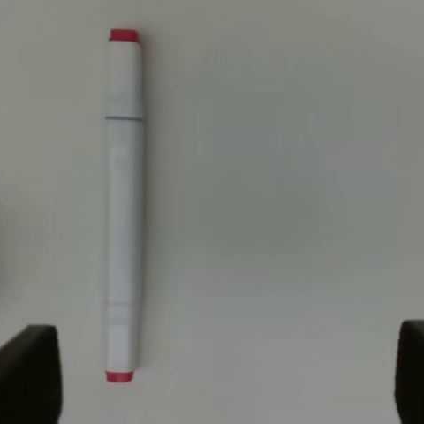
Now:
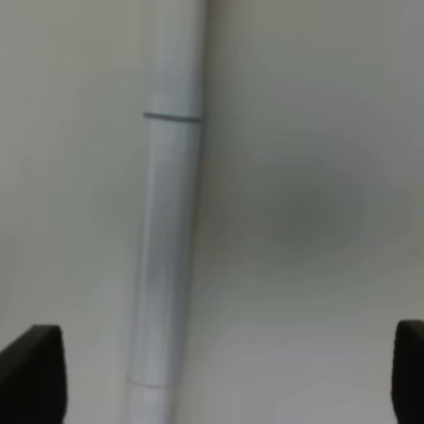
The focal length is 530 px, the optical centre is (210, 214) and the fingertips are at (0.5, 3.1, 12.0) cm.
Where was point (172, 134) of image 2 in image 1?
[123, 131]
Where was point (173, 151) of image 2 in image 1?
[124, 144]
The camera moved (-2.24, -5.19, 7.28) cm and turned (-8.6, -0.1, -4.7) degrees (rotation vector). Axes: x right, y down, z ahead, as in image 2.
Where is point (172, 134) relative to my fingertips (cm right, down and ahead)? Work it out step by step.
In image 1: (123, 131)
Lens distortion: small
With the camera's turn undone = (123, 131) rotated by (8.6, 0.1, 4.7) degrees = (131, 40)
Disparity in y = 40 - 134 = -94 px
Pixels from centre = 40 - 214 = -174 px
Depth = (focal length · move down - pixels from centre · move ahead) / disparity = (530 · (-5.19) - (-174) · 7.28) / (-94) = (-2750.7 - (-1266.72)) / (-94) = -1483.98 / (-94) = 15.8 cm
Right of the camera = (x - centre x) · depth / focal length = (172 - 210) · 15.8 / 530 = -1.1 cm
Down from the camera = (y - centre y) · depth / focal length = (134 - 214) · 15.8 / 530 = -2.4 cm
Offset = (right, down, depth) - fingertips = (-1.1, -2.4, 15.8) - (0.5, 3.1, 12.0) = (-1.6, -5.5, 3.8) cm
Between the fingers? no
